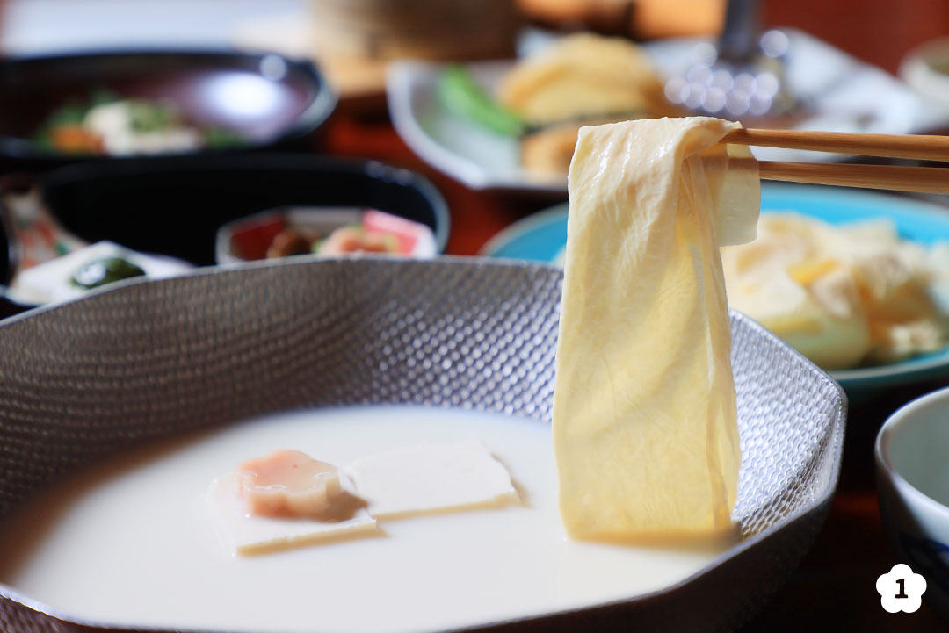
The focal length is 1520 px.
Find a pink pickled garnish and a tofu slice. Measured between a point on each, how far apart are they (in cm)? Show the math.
Pink pickled garnish: at (288, 485), depth ≈ 47.1 cm
Tofu slice: at (431, 479), depth ≈ 48.5 cm
Difference in the image plane ≈ 4.4 cm
Depth difference = 48.5 - 47.1 = 1.4 cm
Distance = √(difference in the image plane² + depth difference²) = √(4.4² + 1.4²) = 4.6 cm
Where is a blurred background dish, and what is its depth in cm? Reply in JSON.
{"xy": [322, 235], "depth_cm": 66.2}
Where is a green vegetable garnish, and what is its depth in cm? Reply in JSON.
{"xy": [475, 103], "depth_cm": 85.5}
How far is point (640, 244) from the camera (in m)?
0.443
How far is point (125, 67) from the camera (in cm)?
90.8
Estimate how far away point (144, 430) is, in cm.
51.7
